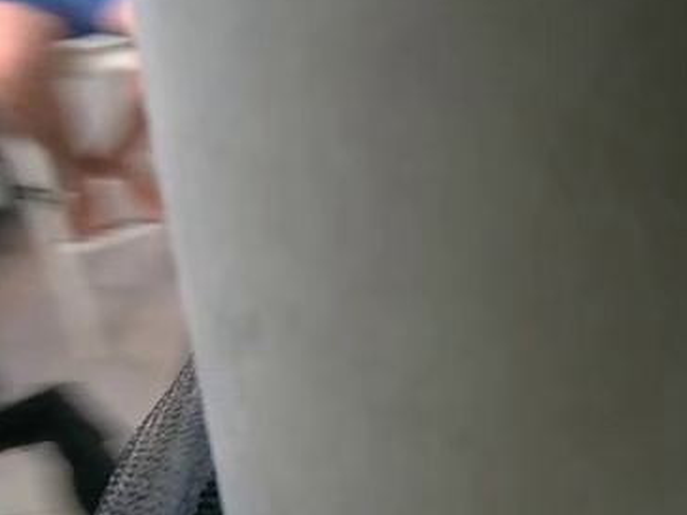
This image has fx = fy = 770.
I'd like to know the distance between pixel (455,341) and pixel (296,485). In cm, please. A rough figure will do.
~2 cm
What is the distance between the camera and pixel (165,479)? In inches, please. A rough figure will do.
~3 in
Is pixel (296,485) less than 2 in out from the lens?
no
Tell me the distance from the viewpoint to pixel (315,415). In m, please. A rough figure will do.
~0.06 m
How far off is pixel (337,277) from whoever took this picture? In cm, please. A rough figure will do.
~5 cm
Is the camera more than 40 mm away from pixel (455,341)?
yes
